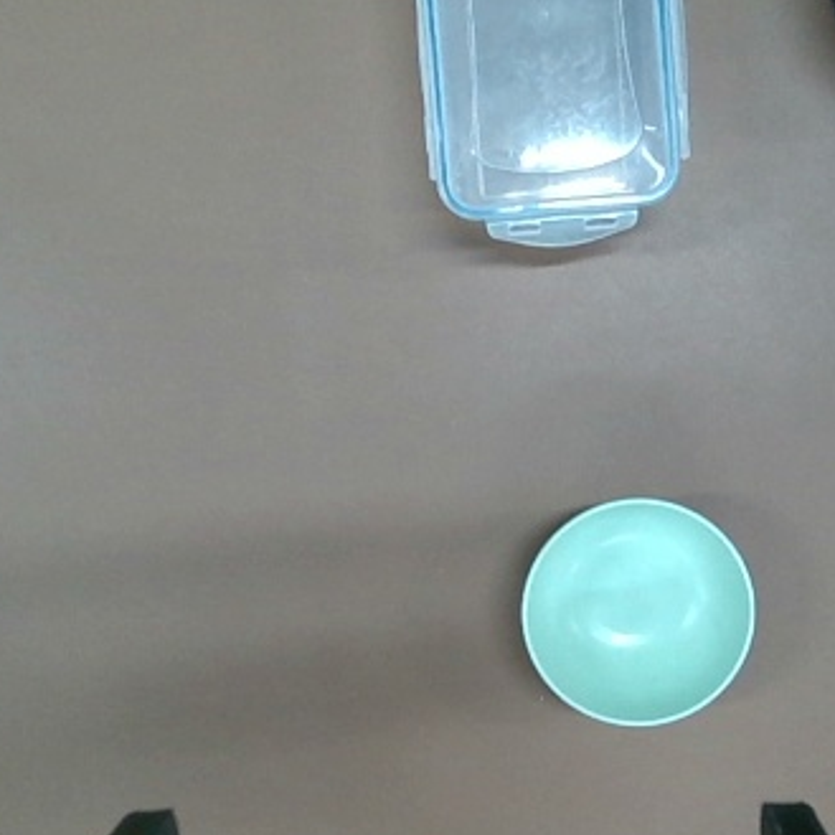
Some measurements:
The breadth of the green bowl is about 5.4 inches.
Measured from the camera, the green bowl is 24.0 inches away.
